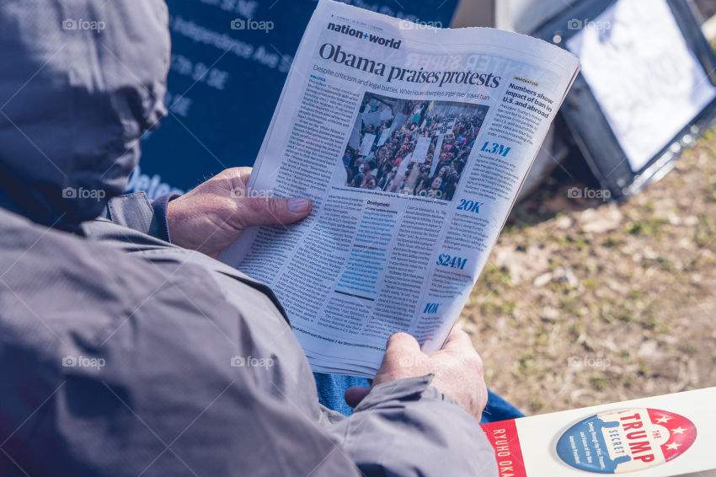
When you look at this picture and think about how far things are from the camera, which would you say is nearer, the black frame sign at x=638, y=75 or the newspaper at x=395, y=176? The newspaper.
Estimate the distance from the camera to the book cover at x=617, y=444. 0.980 m.
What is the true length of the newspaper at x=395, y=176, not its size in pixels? 0.334 m.
